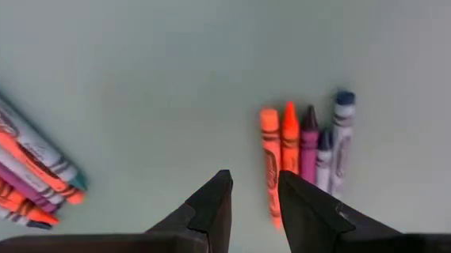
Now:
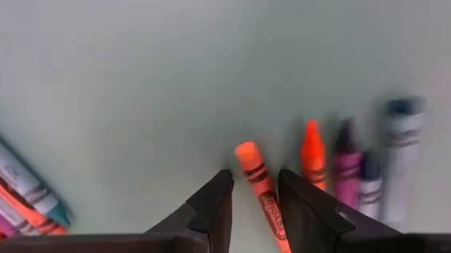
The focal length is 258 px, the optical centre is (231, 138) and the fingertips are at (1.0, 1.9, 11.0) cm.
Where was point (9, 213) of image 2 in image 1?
[35, 181]
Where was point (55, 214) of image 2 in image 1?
[75, 182]
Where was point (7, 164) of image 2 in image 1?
[35, 141]
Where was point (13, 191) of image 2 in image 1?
[40, 163]
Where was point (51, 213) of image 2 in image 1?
[72, 181]
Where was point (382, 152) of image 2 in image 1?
[332, 130]
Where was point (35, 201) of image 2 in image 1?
[59, 171]
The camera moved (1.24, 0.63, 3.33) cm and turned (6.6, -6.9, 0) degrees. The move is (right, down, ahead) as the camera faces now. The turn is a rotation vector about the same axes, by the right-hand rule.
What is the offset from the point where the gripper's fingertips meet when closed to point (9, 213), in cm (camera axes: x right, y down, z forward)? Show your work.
Same point in image 1: (35, 181)
Lens distortion: small
Without the rotation = (35, 181) rotated by (-6.6, 6.9, 0) degrees = (76, 208)
Shift in x = 76 − 9 = 67 px
Pixels from centre = 76 − 231 = -155 px
Depth = (focal length × move right − pixels from centre × move ahead) / shift = (258 × 1.24 − (-155) × 3.33) / 67 = (319.92 − (-516.15)) / 67 = 836.07 / 67 = 12.5 cm
Right of the camera ≈ -10.9 cm
Down from the camera ≈ 3.7 cm
Offset = (right, down, depth) − fingertips = (-10.9, 3.7, 12.5) − (1.0, 1.9, 11.0) = (-11.9, 1.8, 1.5) cm
Would closing now pinch that exact spot? no
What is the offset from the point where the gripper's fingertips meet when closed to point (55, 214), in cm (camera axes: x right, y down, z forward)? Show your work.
Same point in image 1: (75, 182)
Lens distortion: small
Without the rotation = (75, 182) rotated by (-6.6, 6.9, 0) degrees = (111, 210)
Shift in x = 111 − 55 = 56 px
Pixels from centre = 111 − 231 = -120 px
Depth = (focal length × move right − pixels from centre × move ahead) / shift = (258 × 1.24 − (-120) × 3.33) / 56 = (319.92 − (-399.6)) / 56 = 719.52 / 56 = 12.8 cm
Right of the camera = (x − centre x) × depth / focal length = (55 − 231) × 12.8 / 258 = -8.7 cm
Down from the camera = (y − centre y) × depth / focal length = (214 − 138) × 12.8 / 258 = 3.8 cm
Offset = (right, down, depth) − fingertips = (-8.7, 3.8, 12.8) − (1.0, 1.9, 11.0) = (-9.7, 1.9, 1.8) cm
Would closing now pinch that exact spot? no
